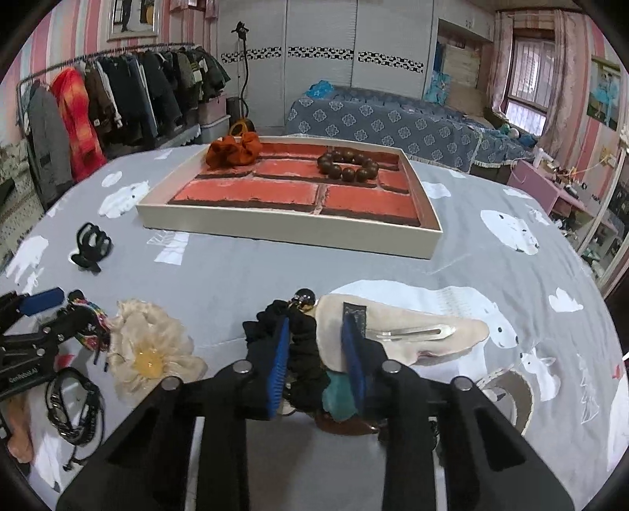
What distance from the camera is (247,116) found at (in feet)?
9.354

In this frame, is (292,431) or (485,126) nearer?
(292,431)

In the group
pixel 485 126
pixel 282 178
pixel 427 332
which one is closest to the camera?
pixel 427 332

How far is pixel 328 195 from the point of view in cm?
29.6

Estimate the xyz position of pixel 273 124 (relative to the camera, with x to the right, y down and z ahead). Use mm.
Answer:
(-602, -1950, 3105)

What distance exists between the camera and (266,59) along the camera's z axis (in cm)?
244.0

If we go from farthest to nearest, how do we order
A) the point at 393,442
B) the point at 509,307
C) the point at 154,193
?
the point at 154,193
the point at 509,307
the point at 393,442

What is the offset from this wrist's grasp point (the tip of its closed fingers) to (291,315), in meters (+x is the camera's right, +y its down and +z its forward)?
(-0.014, -0.007, -0.004)

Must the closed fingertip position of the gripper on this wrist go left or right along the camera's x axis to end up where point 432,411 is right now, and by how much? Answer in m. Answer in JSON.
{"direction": "right", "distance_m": 0.036}

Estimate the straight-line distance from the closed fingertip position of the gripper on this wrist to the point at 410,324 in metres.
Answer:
0.058

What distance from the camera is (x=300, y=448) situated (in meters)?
0.105

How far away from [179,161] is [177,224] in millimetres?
246

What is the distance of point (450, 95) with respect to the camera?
2.434m

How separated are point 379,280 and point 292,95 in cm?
348.8

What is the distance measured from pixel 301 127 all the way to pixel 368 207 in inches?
51.57

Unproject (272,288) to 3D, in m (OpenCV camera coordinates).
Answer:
(-0.034, 0.024, 0.190)

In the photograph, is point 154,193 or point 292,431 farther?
point 154,193

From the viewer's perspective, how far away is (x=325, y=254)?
220 mm

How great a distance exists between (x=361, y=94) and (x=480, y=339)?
3193 mm

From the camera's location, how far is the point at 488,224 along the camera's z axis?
266 millimetres

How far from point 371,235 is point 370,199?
103 millimetres

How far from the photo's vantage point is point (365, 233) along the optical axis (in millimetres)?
208

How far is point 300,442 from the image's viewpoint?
10.8cm

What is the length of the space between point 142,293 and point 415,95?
12.002 ft

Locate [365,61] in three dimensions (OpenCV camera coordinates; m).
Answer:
(0.665, -2.601, 2.378)

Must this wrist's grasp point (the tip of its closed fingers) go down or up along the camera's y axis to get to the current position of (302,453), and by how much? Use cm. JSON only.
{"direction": "down", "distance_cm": 7.2}

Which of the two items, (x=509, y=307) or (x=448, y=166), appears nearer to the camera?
(x=509, y=307)
